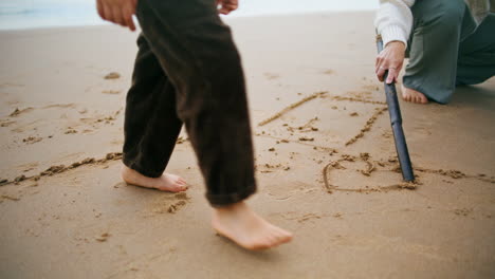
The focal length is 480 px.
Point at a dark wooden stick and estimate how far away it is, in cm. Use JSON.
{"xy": [397, 124], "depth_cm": 154.4}
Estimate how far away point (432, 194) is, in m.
1.39
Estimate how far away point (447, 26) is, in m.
1.96
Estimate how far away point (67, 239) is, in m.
1.27
